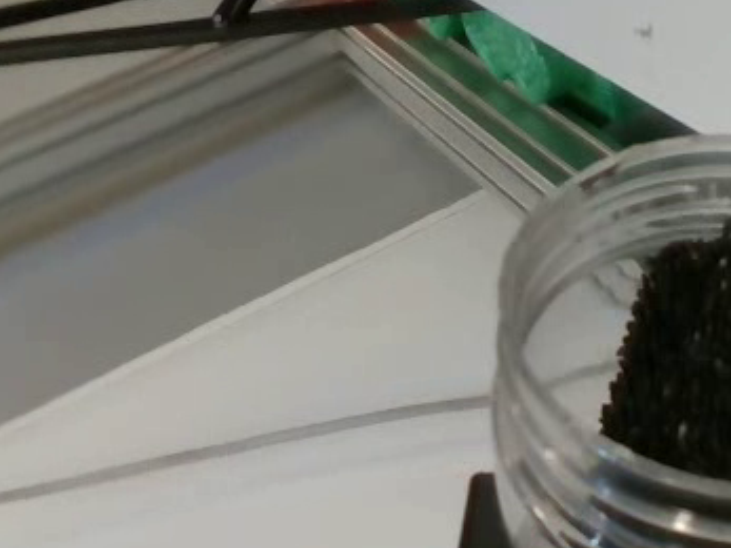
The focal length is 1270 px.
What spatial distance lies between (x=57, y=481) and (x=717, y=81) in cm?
49.3

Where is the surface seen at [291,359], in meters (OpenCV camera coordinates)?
(-0.049, 0.057, 0.857)

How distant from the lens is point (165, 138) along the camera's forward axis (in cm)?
110.0

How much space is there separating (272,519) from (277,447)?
0.058 meters

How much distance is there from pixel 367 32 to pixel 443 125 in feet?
0.521

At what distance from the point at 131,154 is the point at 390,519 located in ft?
1.600

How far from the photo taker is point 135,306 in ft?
3.114

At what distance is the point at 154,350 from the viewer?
0.900 m

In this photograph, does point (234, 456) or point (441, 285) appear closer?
point (234, 456)

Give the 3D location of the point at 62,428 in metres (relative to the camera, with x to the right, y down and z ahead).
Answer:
(-0.198, 0.102, 0.857)

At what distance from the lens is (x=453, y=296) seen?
865 millimetres

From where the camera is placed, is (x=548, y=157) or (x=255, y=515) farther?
(x=548, y=157)

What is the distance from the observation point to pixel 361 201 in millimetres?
991

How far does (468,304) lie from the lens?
33.65 inches

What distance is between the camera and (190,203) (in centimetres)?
104.8

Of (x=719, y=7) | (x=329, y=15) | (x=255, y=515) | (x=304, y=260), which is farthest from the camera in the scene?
(x=304, y=260)

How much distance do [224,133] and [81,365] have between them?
0.286 metres

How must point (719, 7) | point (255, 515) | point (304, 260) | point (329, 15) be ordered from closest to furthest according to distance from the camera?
point (719, 7) → point (255, 515) → point (329, 15) → point (304, 260)

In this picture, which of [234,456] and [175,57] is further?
[175,57]

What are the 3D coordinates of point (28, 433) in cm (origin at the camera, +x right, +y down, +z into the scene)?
(-22.1, 10.5, 86.1)

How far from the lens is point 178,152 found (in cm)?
109.7

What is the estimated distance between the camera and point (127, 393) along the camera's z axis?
869 millimetres

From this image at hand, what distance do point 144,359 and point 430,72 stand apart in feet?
1.009
